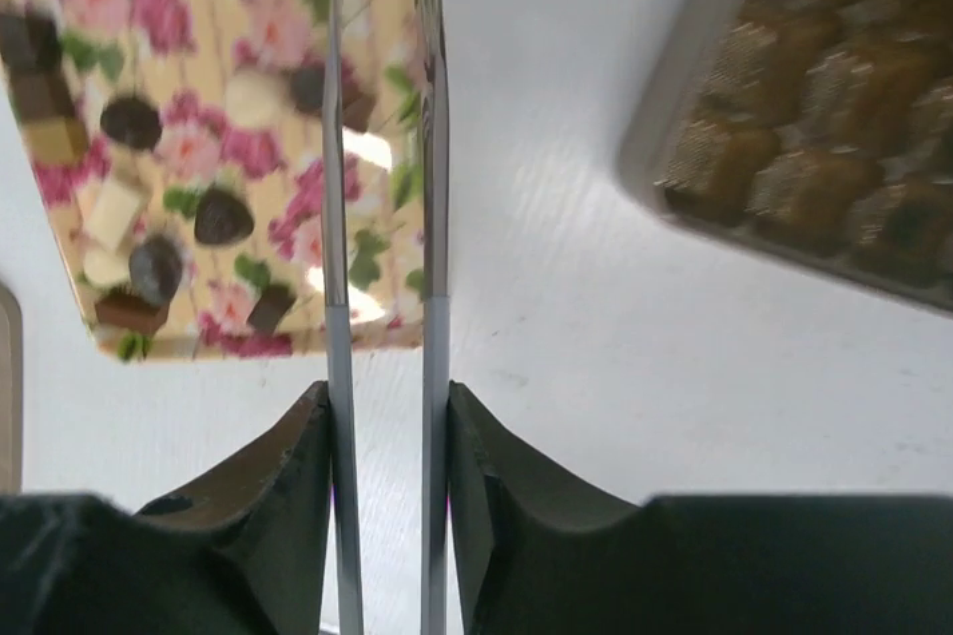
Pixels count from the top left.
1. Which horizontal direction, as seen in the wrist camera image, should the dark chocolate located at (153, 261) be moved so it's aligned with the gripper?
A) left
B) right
B
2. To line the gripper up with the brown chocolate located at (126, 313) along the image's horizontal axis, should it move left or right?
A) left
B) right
A
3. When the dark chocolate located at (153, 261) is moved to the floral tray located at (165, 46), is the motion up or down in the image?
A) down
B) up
B
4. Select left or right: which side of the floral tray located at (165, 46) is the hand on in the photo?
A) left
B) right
B
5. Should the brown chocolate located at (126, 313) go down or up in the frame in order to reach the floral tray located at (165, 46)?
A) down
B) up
B
